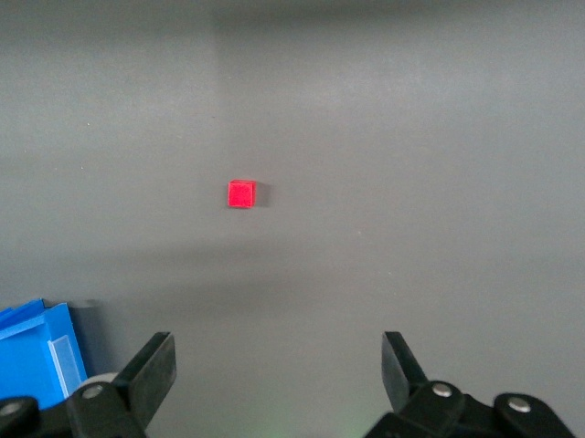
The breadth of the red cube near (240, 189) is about 4.1 cm.
